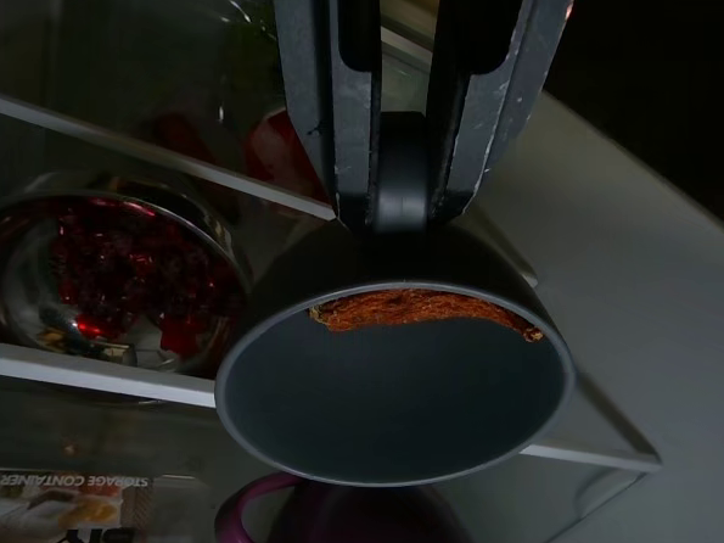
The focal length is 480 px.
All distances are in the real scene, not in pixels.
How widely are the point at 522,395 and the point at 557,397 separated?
0.060ft

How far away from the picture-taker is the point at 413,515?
20.5 cm

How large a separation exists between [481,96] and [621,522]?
1.119 ft

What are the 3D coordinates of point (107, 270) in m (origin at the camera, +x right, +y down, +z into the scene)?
(-0.174, 0.000, 0.324)

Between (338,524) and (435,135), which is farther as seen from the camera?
(338,524)

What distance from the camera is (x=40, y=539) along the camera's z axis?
199 mm

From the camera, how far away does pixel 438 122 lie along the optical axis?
8.0 cm

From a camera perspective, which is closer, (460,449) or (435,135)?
(435,135)

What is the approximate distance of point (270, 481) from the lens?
0.213m

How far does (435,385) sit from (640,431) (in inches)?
8.51

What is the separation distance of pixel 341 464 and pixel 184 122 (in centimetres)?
45.8

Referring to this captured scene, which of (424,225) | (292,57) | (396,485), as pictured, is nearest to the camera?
(292,57)

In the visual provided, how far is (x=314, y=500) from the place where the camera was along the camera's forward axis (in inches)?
8.11

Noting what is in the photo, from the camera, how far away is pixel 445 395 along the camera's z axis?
0.589 ft

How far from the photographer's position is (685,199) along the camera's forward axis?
1.134 feet

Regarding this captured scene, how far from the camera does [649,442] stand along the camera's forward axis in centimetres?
31.1

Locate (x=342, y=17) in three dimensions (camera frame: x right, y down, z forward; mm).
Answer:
(-3, -34, 64)

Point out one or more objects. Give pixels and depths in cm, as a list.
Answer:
- orange-brown food strip [421, 309]: 14.8 cm
